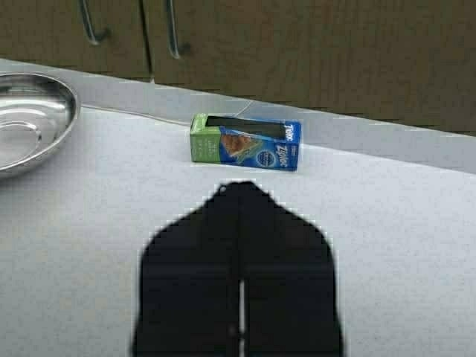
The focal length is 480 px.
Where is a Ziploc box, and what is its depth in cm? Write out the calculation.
Position in the image: (230, 140)
Opposite edges: (190, 137), (298, 146)
Size in pixels = √((298 − 190)² + (146 − 137)²) = 108 px
Real size ≈ 16.7 cm
Distance = focal length × real size / size in pixels = 480 × 16.7 / 108 = 74.2 cm
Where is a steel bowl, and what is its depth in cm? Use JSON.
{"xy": [40, 105], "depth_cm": 82.9}
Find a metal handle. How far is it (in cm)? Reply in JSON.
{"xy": [94, 39], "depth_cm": 39.5}
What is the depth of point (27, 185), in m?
0.734
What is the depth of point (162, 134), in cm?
82.4
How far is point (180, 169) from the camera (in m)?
0.765
